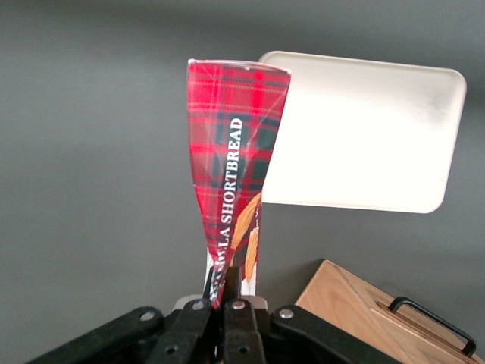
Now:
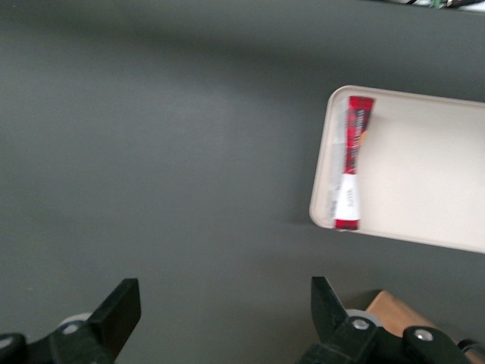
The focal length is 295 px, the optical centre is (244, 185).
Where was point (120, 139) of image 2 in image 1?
[27, 124]
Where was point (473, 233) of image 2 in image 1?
[405, 195]
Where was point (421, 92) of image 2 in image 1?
[350, 55]
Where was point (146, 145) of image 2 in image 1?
[60, 129]
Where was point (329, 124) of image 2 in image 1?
hidden
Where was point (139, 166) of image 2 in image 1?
[54, 153]
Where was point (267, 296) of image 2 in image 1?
hidden
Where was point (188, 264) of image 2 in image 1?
[124, 254]
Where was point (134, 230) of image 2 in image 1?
[59, 224]
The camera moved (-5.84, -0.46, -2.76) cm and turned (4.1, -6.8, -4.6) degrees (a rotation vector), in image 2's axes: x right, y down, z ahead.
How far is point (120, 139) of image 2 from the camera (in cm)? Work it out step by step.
Same point in image 1: (27, 124)
Lens distortion: small
With the camera's turn undone = (27, 124) rotated by (-4.1, 6.8, 4.6) degrees = (83, 135)
Shift in x = 83 - 120 = -37 px
Pixels from centre = 83 - 244 = -161 px
Depth = (focal length × move right - pixels from centre × move ahead) / shift = (295 × (-5.84) - (-161) × (-2.76)) / (-37) = (-1722.8 - 444.36) / (-37) = -2167.16 / (-37) = 58.6 cm
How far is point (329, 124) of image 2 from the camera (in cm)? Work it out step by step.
Same point in image 1: hidden, so can't triangulate
Estimated depth ≈ 54.7 cm
